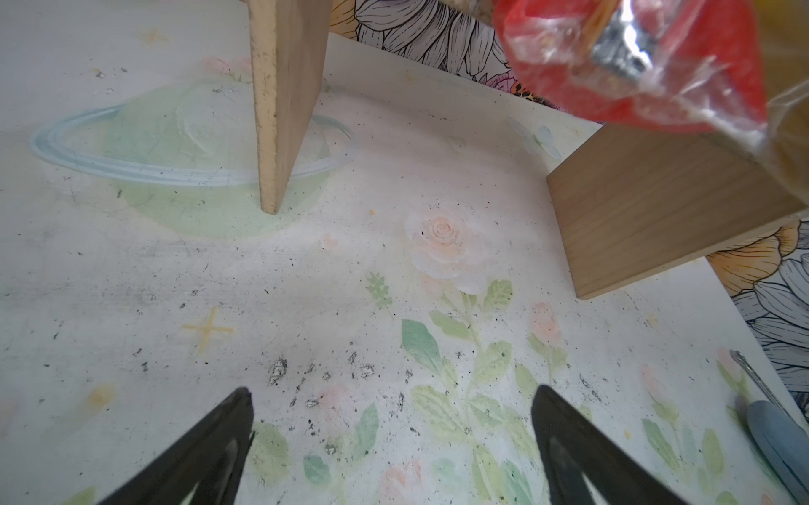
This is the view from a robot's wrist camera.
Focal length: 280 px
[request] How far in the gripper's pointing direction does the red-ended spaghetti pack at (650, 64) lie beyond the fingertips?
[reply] 2.5 centimetres or so.
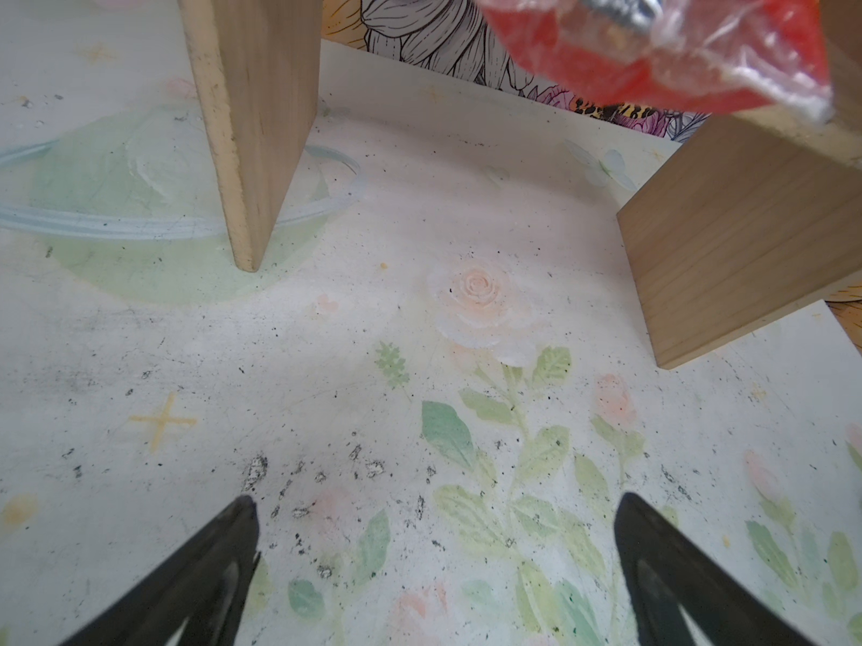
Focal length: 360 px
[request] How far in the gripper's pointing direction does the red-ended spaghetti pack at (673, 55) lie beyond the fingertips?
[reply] 2.8 centimetres or so.
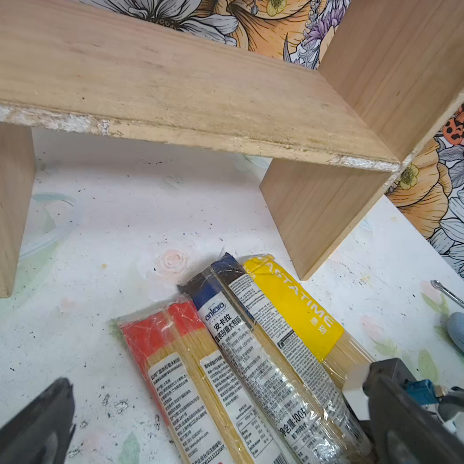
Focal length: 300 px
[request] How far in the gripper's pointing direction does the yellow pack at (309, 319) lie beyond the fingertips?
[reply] 23.1 centimetres or so.
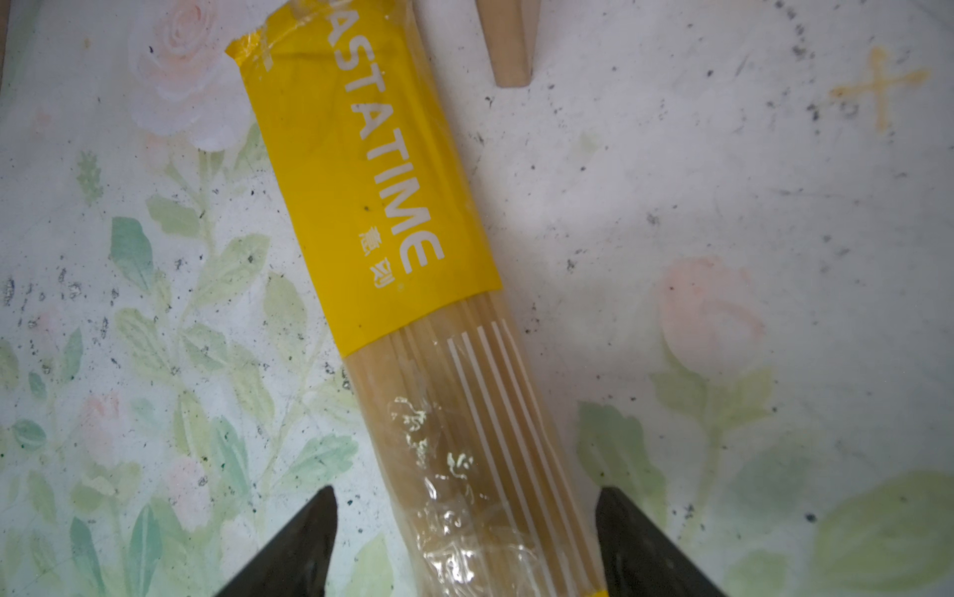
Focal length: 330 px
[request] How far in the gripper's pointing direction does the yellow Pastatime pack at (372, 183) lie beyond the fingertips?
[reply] 7.4 centimetres or so.
